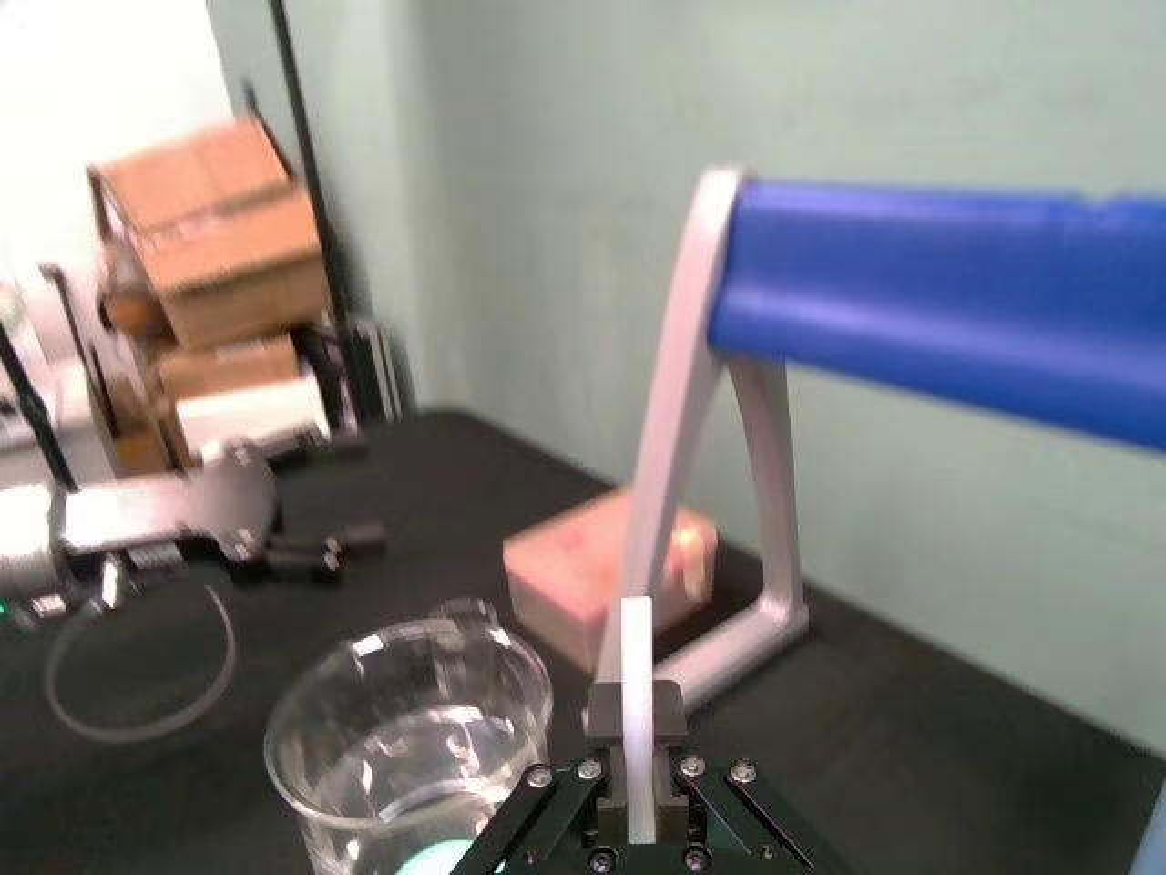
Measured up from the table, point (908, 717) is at 0.000 metres.
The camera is 0.295 metres above the table.
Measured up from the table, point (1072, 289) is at 0.244 metres.
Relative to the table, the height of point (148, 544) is 0.122 metres.
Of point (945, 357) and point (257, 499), point (257, 499) is lower.
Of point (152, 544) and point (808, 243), point (152, 544) is lower.
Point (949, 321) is 0.230 metres above the table.
